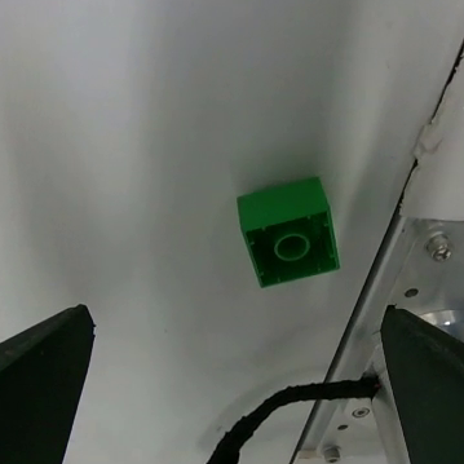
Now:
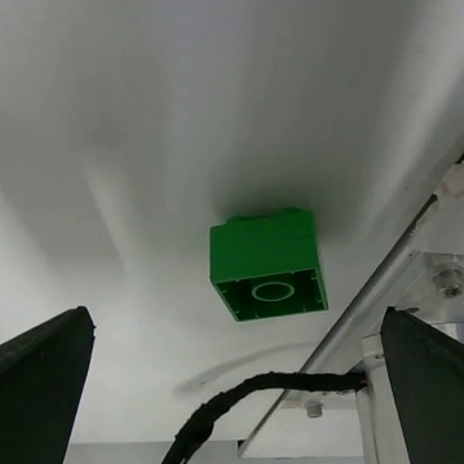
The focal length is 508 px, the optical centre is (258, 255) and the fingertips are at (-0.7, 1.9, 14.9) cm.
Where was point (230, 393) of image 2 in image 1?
[252, 416]
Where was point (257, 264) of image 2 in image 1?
[278, 214]
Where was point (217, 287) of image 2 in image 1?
[246, 237]
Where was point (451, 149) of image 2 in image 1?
[422, 112]
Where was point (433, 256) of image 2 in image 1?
[422, 222]
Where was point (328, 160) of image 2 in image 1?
[329, 125]
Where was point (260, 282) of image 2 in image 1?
[281, 234]
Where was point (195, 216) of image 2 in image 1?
[223, 189]
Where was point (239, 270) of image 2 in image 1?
[264, 220]
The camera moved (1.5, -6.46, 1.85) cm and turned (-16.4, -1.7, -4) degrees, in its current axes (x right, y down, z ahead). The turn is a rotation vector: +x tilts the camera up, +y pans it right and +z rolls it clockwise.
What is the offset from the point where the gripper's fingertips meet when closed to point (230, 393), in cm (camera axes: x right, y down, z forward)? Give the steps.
In image 1: (252, 416)
Lens distortion: small
Without the rotation = (252, 416) rotated by (16.4, 1.7, 4) degrees = (261, 265)
Disparity in y = 265 - 393 = -128 px
Pixels from centre = 265 - 255 = 10 px
Depth = (focal length * move down - pixels from centre * move ahead) / disparity = (508 * (-6.46) - 10 * 1.85) / (-128) = (-3281.68 - 18.5) / (-128) = -3300.18 / (-128) = 25.8 cm
Right of the camera = (x - centre x) * depth / focal length = (230 - 258) * 25.8 / 508 = -1.4 cm
Down from the camera = (y - centre y) * depth / focal length = (393 - 255) * 25.8 / 508 = 7.0 cm
From the fingertips = (right, down, depth) - fingertips = (-1.4, 7.0, 25.8) - (-0.7, 1.9, 14.9) = (-0.7, 5.1, 10.9) cm
Is that point where the fingertips would close? no
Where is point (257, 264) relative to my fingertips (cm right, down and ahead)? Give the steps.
In image 1: (278, 214)
Lens distortion: small
Without the rotation = (278, 214) rotated by (16.4, 1.7, 4) degrees = (303, 62)
Disparity in y = 62 - 264 = -202 px
Pixels from centre = 62 - 255 = -193 px
Depth = (focal length * move down - pixels from centre * move ahead) / disparity = (508 * (-6.46) - (-193) * 1.85) / (-202) = (-3281.68 - (-357.05)) / (-202) = -2924.63 / (-202) = 14.5 cm
Right of the camera = (x - centre x) * depth / focal length = (257 - 258) * 14.5 / 508 = 0.0 cm
Down from the camera = (y - centre y) * depth / focal length = (264 - 255) * 14.5 / 508 = 0.3 cm
From the fingertips = (right, down, depth) - fingertips = (0.0, 0.3, 14.5) - (-0.7, 1.9, 14.9) = (0.7, -1.6, -0.4) cm
Is that point where the fingertips would close? maybe
